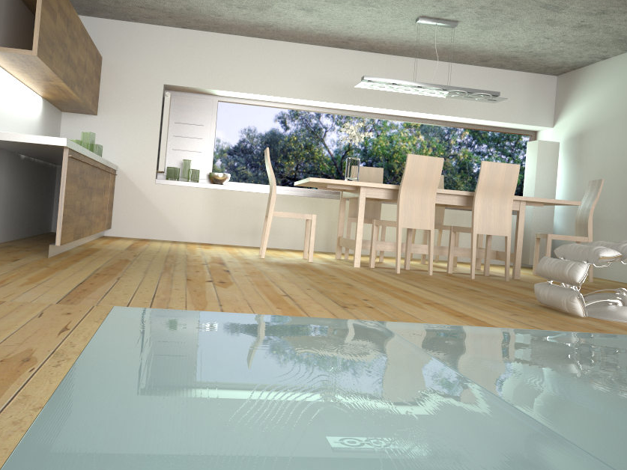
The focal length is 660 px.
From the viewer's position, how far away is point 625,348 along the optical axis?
9.08 ft

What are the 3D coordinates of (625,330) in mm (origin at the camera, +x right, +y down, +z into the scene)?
(1529, 467, 3315)

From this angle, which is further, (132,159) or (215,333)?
(132,159)

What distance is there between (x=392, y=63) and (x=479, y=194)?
288cm

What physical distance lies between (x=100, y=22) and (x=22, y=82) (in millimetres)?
2136

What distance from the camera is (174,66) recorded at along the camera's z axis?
24.7ft

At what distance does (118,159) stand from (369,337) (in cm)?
563

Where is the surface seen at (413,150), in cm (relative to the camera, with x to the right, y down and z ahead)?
(129, -109, 855)

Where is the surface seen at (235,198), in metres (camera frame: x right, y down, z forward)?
(-0.91, -0.43, 7.73)

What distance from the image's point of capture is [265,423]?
55.3 inches

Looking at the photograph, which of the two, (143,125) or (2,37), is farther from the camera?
(143,125)

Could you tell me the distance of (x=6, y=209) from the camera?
5406 mm

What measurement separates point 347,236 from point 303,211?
1110mm

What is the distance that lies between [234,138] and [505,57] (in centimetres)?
335

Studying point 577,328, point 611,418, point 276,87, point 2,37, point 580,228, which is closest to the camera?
point 611,418

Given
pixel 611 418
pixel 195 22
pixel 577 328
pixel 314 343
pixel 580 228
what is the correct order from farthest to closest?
pixel 195 22
pixel 580 228
pixel 577 328
pixel 314 343
pixel 611 418

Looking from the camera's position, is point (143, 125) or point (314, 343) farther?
point (143, 125)

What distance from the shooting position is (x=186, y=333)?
2281 mm

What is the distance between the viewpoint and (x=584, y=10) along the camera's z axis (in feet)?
19.3

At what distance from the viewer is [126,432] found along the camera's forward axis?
1.27m

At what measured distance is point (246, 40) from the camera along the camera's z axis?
25.1 feet

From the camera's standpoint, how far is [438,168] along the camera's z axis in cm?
572

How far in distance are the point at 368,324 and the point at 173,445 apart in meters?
1.66
